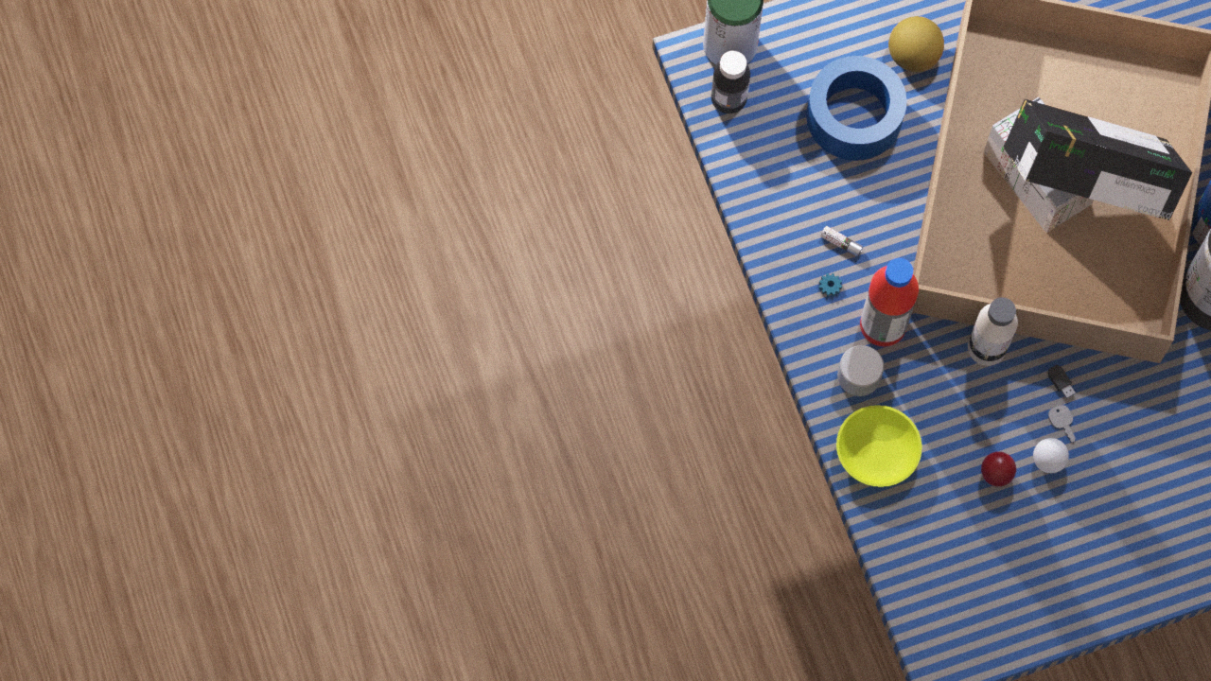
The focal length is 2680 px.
Give me the depth of the point at <733, 102>.
10.4 feet
What's the distance from my viewpoint to the cylinder at <860, 370>?
10.0 feet
How far does the plug at <1061, 380> sit from the cylinder at <860, 370>?
0.8 feet
depth of the plug at <1061, 380>
10.1 feet
Work out how far the point at <1075, 39> is from the camera's viewpoint.
10.7 feet
